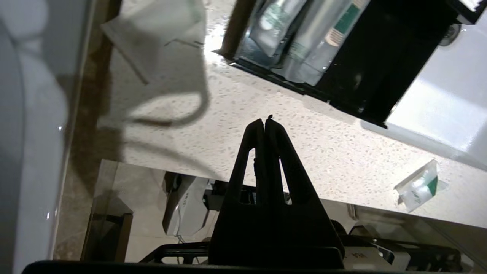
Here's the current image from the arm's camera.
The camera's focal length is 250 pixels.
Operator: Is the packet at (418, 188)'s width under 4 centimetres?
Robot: No.
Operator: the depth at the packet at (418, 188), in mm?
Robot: ~416 millimetres.
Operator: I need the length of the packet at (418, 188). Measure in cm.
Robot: ~8.1 centimetres.
